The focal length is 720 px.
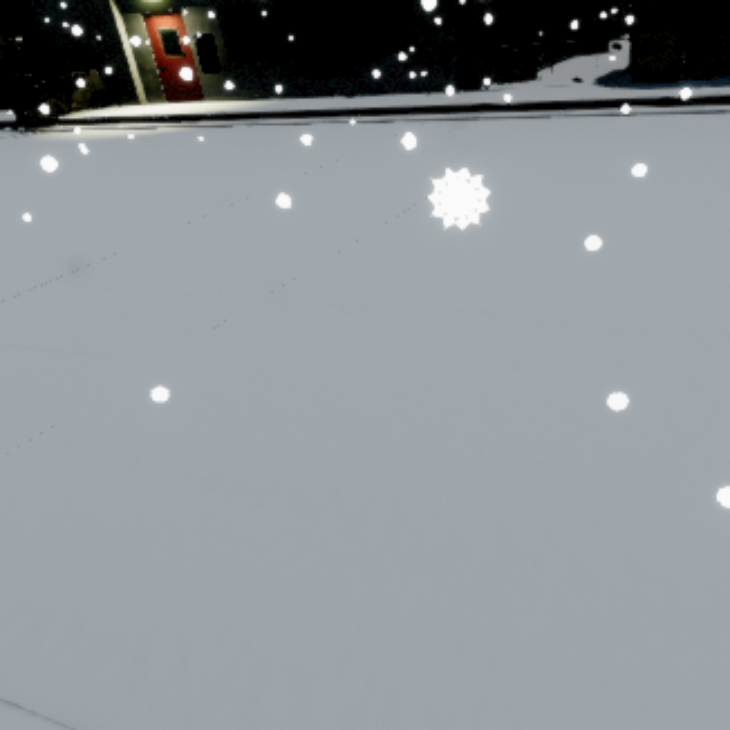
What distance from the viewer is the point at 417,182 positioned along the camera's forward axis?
11192mm

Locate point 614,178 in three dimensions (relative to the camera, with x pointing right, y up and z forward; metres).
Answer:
(3.57, 2.63, 9.90)

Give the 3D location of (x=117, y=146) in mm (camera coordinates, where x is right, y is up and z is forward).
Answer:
(-5593, 5044, 18445)

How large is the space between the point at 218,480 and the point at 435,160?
9.30 meters

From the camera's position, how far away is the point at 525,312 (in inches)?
241

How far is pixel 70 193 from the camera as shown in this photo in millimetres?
13793

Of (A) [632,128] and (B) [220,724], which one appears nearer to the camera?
(B) [220,724]

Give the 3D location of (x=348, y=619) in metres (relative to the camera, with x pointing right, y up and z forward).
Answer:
(-0.06, -1.18, 3.29)

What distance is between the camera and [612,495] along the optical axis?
371cm

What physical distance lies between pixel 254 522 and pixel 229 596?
561mm

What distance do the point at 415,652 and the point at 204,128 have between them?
60.8 ft

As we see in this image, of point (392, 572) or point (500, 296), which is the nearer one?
point (392, 572)

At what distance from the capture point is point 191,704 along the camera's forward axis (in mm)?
3054

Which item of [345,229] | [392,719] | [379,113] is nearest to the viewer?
[392,719]

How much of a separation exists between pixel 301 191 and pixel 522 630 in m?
9.56

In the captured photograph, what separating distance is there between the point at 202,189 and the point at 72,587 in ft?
32.1

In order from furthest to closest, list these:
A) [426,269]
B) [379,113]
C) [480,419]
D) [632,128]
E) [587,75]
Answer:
[587,75]
[379,113]
[632,128]
[426,269]
[480,419]

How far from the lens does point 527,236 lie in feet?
26.5

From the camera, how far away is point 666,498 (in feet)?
11.9

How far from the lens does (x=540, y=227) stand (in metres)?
8.30

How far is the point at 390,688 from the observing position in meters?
2.88

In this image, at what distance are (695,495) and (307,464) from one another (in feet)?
7.59

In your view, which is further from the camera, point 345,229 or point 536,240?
point 345,229
